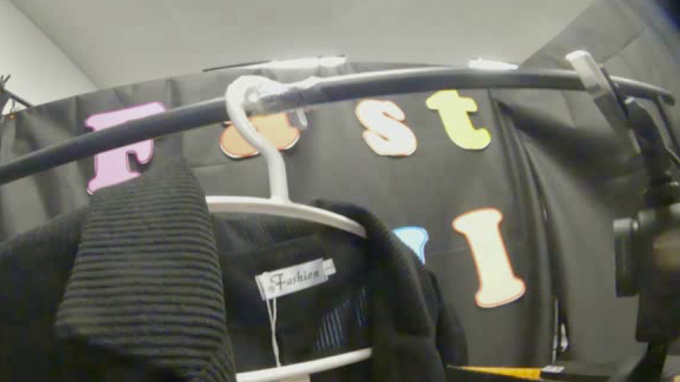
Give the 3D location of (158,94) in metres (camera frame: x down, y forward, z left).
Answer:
(-0.409, 1.184, 0.603)

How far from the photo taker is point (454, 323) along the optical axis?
0.929 ft

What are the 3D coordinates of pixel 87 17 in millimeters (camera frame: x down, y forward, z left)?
(-1451, 1893, 1493)

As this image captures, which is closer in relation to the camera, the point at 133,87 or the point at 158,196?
the point at 158,196

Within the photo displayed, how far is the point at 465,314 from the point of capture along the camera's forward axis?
1.050 meters

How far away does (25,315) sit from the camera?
0.090m

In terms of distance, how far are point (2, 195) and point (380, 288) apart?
126.7 centimetres

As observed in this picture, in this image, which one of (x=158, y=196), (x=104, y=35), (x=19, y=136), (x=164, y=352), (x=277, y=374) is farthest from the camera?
(x=104, y=35)

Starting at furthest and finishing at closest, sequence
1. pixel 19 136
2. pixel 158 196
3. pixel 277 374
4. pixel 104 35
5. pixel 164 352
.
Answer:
pixel 104 35
pixel 19 136
pixel 277 374
pixel 158 196
pixel 164 352

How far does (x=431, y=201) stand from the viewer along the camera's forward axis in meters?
1.198

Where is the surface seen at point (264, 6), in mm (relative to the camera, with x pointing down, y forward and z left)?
(-1422, 2255, 360)

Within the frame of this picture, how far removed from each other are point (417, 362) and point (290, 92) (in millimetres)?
218

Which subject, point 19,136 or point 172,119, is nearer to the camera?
point 172,119

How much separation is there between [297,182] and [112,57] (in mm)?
2211

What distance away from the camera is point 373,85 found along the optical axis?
26.2 cm

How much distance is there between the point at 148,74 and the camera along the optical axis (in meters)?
2.605

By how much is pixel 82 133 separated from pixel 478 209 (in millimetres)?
1368

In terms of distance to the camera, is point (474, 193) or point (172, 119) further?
point (474, 193)

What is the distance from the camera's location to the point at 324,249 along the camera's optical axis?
24.6cm

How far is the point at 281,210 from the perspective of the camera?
22.6 cm

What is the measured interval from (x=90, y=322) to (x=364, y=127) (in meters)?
1.231

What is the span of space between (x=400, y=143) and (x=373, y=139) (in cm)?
9.5

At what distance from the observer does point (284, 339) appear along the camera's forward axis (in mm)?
211
